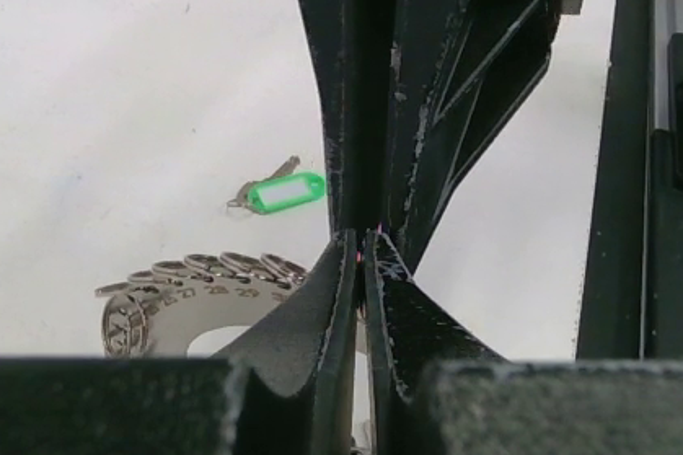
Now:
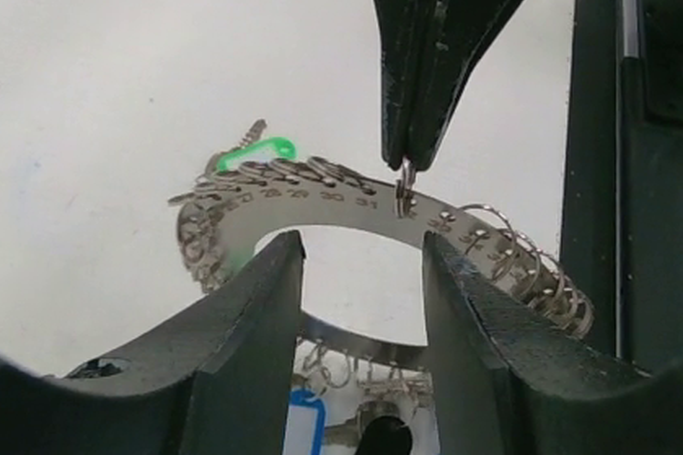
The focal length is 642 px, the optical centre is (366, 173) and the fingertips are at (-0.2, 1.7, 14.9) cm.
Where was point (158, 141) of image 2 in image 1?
[195, 166]
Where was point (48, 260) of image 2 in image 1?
[77, 263]
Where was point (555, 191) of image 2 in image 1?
[579, 249]
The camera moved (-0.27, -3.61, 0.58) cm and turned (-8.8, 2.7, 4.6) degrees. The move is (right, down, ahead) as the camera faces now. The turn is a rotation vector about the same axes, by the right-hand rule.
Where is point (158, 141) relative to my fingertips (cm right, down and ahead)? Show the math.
Match in image 1: (195, 166)
Lens distortion: small
Without the rotation = (195, 166) rotated by (8.8, -2.7, -4.6) degrees = (156, 81)
Parallax in y = 81 - 141 = -60 px
Pixels from centre = 81 - 173 = -92 px
Depth = (focal length · move down - pixels from centre · move ahead) / parallax = (642 · (-3.61) - (-92) · 0.58) / (-60) = (-2317.62 - (-53.36)) / (-60) = -2264.26 / (-60) = 37.7 cm
Right of the camera = (x - centre x) · depth / focal length = (158 - 366) · 37.7 / 642 = -12.2 cm
Down from the camera = (y - centre y) · depth / focal length = (141 - 173) · 37.7 / 642 = -1.9 cm
Offset = (right, down, depth) - fingertips = (-12.2, -1.9, 37.7) - (-0.2, 1.7, 14.9) = (-12.0, -3.6, 22.8) cm
Between the fingers? no
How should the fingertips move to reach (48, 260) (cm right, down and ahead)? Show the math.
Match in image 1: (77, 263)
Lens distortion: small
Without the rotation = (77, 263) rotated by (8.8, -2.7, -4.6) degrees = (48, 189)
Parallax in y = 189 - 260 = -71 px
Pixels from centre = 189 - 173 = 16 px
Depth = (focal length · move down - pixels from centre · move ahead) / parallax = (642 · (-3.61) - 16 · 0.58) / (-71) = (-2317.62 - 9.28) / (-71) = -2326.9 / (-71) = 32.8 cm
Right of the camera ≈ -16.5 cm
Down from the camera ≈ 4.5 cm
Offset = (right, down, depth) - fingertips = (-16.5, 4.5, 32.8) - (-0.2, 1.7, 14.9) = (-16.3, 2.8, 17.9) cm
Between the fingers? no
